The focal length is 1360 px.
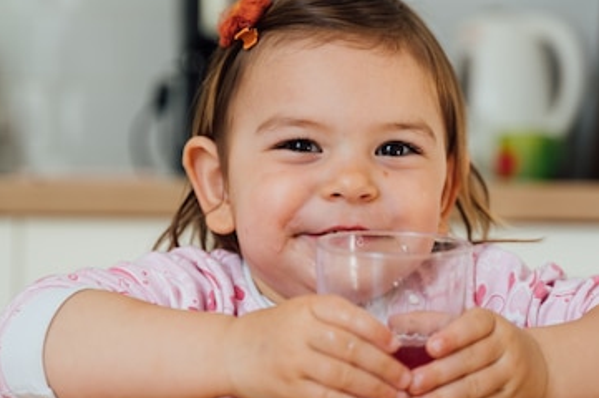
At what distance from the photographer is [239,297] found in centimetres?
114

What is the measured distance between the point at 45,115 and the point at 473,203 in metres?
1.49

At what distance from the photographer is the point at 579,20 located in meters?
2.67

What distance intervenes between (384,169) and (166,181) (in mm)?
1114

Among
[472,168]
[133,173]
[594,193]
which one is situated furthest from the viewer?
[133,173]

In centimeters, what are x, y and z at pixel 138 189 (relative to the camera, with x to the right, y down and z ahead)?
(-24, -1, 199)

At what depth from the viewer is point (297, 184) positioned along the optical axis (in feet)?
3.35

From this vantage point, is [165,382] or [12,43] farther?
[12,43]

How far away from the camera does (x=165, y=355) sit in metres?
0.83

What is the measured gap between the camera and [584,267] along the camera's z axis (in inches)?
81.1

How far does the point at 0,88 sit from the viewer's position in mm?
2590

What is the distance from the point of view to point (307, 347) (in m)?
0.75

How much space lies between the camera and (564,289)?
1072 mm

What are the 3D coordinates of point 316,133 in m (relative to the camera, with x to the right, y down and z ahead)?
(0.01, -0.05, 1.04)

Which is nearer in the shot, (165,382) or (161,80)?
(165,382)

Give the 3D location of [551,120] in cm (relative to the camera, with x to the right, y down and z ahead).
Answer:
(44, -14, 238)

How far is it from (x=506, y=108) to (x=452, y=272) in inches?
65.3

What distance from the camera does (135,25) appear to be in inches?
103

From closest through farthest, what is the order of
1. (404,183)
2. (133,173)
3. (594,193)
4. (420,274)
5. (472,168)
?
(420,274)
(404,183)
(472,168)
(594,193)
(133,173)

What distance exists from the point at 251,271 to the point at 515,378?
1.27 feet

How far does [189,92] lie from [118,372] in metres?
1.52

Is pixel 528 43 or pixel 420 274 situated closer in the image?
pixel 420 274

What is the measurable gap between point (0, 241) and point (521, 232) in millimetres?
776
